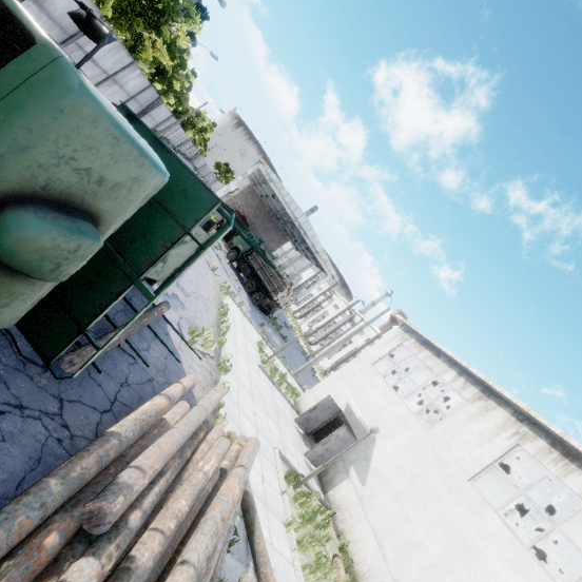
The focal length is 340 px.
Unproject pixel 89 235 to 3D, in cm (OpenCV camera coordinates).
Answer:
(-210, -58, 359)

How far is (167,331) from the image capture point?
10.1 meters

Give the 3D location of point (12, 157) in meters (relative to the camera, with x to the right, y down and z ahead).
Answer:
(-2.24, -1.08, 2.77)

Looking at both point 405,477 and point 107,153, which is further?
point 405,477

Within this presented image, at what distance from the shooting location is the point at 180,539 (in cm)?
468

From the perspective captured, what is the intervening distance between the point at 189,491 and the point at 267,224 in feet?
166

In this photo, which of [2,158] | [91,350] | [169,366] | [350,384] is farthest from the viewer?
[350,384]

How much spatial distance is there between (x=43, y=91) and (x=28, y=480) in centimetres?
415

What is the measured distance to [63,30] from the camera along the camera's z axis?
7935 millimetres

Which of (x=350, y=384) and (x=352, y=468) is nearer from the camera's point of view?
(x=352, y=468)

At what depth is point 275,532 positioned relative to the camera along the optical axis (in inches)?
333

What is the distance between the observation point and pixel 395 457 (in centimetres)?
1332

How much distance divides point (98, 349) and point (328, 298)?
6979 centimetres

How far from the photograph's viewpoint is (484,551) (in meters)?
9.42

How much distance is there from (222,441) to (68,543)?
346 cm

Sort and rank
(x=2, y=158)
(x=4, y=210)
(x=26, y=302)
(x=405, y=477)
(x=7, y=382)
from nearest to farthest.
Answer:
(x=2, y=158)
(x=4, y=210)
(x=26, y=302)
(x=7, y=382)
(x=405, y=477)

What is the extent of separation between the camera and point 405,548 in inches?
419

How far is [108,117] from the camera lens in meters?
3.06

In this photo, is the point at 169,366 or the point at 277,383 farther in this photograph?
the point at 277,383

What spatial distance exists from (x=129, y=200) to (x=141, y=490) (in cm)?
343

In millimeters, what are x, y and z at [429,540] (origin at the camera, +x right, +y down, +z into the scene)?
(4294, 7676, 10427)

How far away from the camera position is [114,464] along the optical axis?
4.33 m

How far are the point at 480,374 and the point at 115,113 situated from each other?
14884 millimetres
